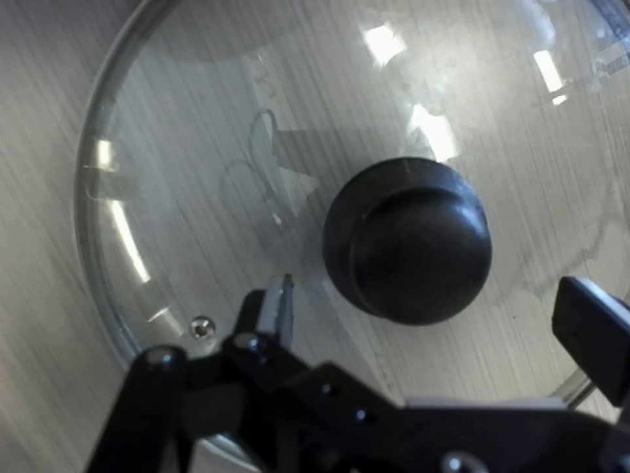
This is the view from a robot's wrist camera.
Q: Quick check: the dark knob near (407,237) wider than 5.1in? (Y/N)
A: N
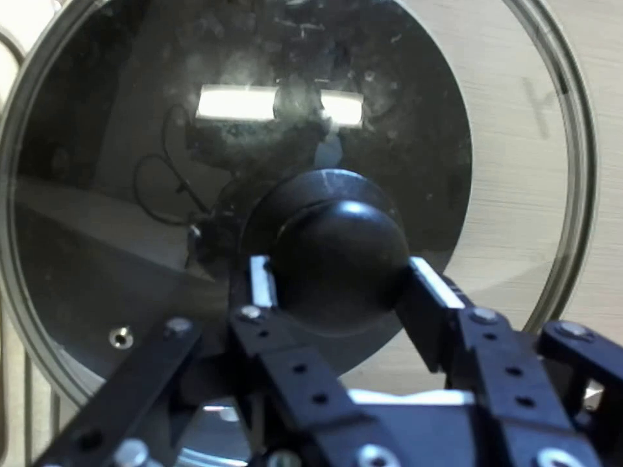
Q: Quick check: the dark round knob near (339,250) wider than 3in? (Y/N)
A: N
